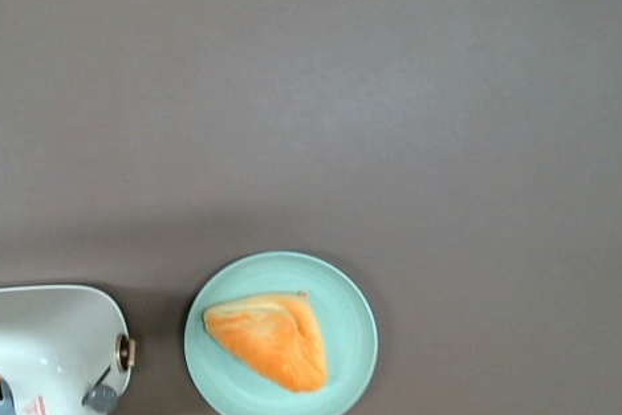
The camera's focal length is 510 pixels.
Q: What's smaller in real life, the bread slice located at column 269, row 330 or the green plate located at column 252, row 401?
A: The bread slice.
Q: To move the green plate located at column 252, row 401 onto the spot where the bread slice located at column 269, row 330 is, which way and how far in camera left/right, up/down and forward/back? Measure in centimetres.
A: Right: 1.6 cm, up: 8.6 cm, back: 5.5 cm.
